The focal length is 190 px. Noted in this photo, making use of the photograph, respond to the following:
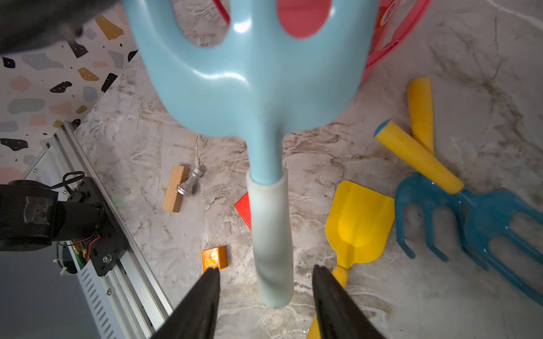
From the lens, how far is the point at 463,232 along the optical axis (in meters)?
0.208

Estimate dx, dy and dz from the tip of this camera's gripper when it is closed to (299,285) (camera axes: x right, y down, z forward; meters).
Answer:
(0.042, 0.092, 0.154)

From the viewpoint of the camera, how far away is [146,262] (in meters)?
0.326

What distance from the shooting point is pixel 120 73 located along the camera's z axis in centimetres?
48.7

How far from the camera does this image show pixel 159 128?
396mm

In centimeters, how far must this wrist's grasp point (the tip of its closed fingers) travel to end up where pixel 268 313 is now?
20.1

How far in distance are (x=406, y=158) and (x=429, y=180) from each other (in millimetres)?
37

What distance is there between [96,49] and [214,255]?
56.5cm

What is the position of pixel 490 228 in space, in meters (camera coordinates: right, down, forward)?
(0.234, 0.059, 0.199)

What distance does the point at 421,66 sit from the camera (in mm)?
271

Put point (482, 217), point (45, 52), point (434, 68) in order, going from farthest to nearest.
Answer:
point (45, 52) > point (434, 68) > point (482, 217)

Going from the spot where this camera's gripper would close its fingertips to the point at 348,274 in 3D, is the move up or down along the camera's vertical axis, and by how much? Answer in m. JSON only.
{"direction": "down", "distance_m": 0.064}

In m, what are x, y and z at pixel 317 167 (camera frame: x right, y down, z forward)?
(0.074, -0.002, 0.279)

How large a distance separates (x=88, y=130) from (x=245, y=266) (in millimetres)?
504

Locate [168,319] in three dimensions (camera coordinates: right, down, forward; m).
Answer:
(-0.033, 0.047, 0.063)

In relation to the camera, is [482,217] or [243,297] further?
[243,297]

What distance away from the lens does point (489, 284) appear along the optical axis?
0.197 metres

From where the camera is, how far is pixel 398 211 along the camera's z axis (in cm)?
23.2

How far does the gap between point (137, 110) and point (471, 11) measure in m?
0.612

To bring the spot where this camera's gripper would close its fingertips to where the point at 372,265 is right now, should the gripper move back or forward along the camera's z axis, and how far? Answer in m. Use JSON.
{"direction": "forward", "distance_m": 0.136}

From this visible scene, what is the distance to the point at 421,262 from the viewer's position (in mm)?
217

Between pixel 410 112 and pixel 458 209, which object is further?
pixel 410 112

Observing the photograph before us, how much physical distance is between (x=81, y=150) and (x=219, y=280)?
22.13 inches

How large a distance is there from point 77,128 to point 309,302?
0.644 m

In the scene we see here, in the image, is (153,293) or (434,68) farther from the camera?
(153,293)

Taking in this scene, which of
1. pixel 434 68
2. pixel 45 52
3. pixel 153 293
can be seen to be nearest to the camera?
pixel 434 68

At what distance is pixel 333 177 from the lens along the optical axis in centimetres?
26.9
